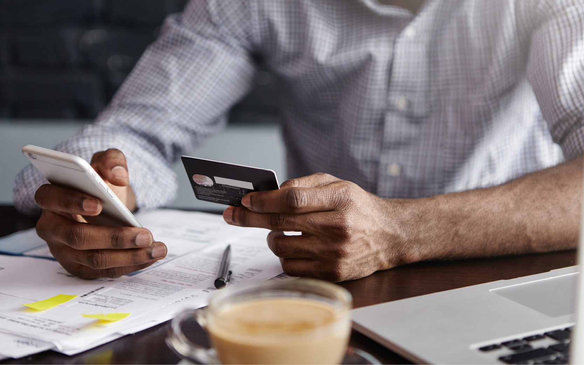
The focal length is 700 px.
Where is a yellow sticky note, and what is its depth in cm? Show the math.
Position in the image: (50, 302)
Opposite edges: (22, 305), (76, 295)
Apparent span = √((76 − 22)² + (305 − 295)²) = 55 px
Real span ≈ 4.5 cm
Depth = focal length × real span / apparent span = 700 × 4.5 / 55 = 57.3 cm
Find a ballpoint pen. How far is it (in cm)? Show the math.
Position in the image: (224, 269)
Opposite edges: (219, 288), (229, 245)
Apparent span = √((229 − 219)² + (288 − 245)²) = 44 px
Real span ≈ 4.0 cm
Depth = focal length × real span / apparent span = 700 × 4.0 / 44 = 63.6 cm
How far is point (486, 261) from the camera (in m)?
0.685
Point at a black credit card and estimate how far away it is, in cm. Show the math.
Position in the image: (226, 180)
Opposite edges: (187, 176), (278, 186)
Apparent span = √((278 − 187)² + (186 − 176)²) = 92 px
Real span ≈ 8.0 cm
Depth = focal length × real span / apparent span = 700 × 8.0 / 92 = 60.9 cm
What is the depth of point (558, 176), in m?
0.746
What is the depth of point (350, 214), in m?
0.613
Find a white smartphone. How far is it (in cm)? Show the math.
Position in the image: (80, 183)
Opposite edges: (28, 144), (141, 226)
Apparent span = √((141 − 28)² + (226 − 144)²) = 140 px
Real span ≈ 12.3 cm
Depth = focal length × real span / apparent span = 700 × 12.3 / 140 = 61.5 cm
